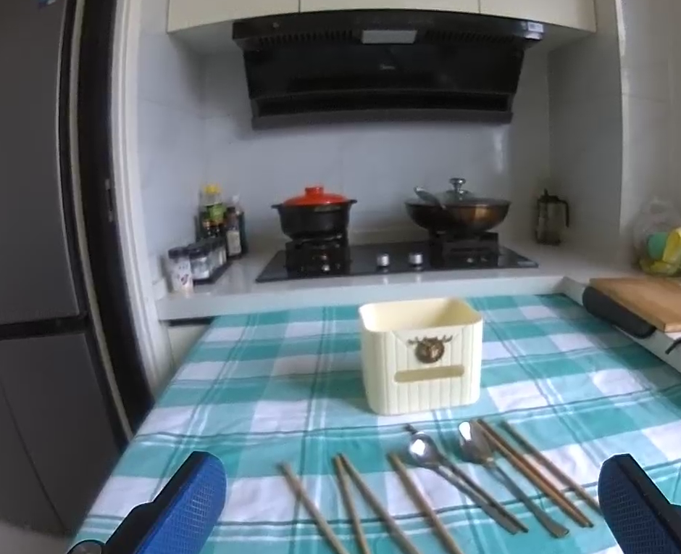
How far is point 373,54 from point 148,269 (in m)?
0.91

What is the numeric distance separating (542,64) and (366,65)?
71.0 centimetres

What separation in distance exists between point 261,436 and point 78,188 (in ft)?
2.52

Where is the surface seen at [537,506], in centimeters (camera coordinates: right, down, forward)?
(19.8, 23.5, 38.4)

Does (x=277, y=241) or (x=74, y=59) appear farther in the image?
(x=277, y=241)

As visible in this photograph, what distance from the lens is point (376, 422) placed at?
58.7 cm

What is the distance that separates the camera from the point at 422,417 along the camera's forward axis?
1.929 feet

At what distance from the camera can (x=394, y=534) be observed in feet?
1.24

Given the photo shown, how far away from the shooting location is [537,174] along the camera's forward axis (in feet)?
5.11

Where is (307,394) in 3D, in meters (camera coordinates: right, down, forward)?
(-0.053, 0.180, 0.676)

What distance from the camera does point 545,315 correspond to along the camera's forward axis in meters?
0.93

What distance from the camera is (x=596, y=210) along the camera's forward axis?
1.23m

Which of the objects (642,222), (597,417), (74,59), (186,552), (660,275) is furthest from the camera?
(642,222)

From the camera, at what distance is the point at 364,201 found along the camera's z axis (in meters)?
1.60

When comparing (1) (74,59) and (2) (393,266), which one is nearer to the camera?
(1) (74,59)

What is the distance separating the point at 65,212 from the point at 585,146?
1.52 meters

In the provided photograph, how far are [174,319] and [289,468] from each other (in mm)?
706

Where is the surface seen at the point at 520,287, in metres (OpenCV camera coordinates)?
(0.446, 0.021, 1.053)

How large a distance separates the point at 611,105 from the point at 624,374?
2.877 feet

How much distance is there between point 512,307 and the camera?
989mm

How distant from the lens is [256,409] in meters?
0.64

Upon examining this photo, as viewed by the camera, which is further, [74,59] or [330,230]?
[330,230]

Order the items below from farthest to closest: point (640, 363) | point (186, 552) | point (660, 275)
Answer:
point (660, 275)
point (640, 363)
point (186, 552)
